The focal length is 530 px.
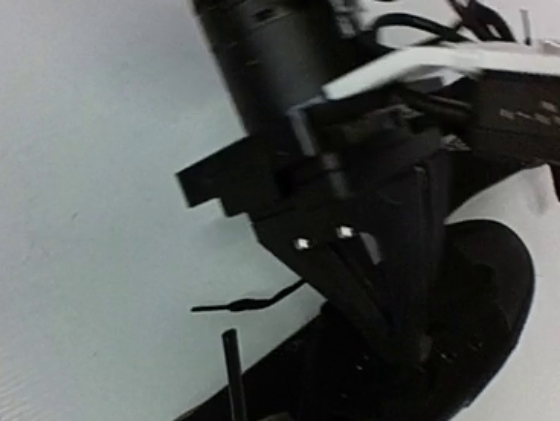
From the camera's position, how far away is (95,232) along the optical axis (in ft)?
0.881

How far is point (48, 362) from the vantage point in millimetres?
231

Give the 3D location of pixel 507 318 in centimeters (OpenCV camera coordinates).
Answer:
(11.9, 5.5, 25.4)

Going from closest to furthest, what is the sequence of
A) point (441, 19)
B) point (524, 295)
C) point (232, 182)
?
point (232, 182) < point (524, 295) < point (441, 19)

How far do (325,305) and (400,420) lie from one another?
6.8 centimetres

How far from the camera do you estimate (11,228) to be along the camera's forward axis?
0.846ft

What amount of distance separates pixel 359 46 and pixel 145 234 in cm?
15.7

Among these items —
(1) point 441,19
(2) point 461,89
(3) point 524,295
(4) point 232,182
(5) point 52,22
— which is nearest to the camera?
(2) point 461,89

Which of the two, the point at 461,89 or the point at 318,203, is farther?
the point at 318,203

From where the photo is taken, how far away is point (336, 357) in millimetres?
228

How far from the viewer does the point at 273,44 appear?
0.552 ft

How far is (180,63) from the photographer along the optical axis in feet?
1.105

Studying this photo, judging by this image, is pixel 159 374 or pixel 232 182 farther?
pixel 159 374

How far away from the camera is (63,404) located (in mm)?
223

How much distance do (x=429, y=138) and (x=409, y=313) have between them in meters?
0.062

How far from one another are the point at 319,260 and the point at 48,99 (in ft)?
0.693

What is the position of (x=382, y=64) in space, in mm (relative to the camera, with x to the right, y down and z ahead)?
(30, -43, 148)

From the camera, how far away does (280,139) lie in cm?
14.9

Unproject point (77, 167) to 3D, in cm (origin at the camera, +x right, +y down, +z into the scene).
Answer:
(-11.5, -2.6, 28.4)

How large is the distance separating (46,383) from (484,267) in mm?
228

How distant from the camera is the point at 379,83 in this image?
0.153 metres
